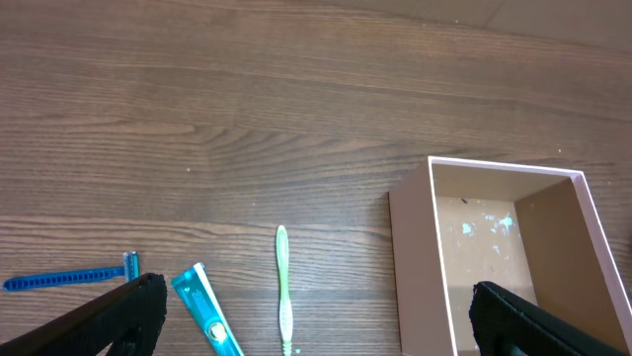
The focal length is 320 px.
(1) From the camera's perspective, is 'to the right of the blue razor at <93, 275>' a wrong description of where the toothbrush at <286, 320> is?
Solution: No.
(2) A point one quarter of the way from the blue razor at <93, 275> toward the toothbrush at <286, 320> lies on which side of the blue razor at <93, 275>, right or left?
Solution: Right.
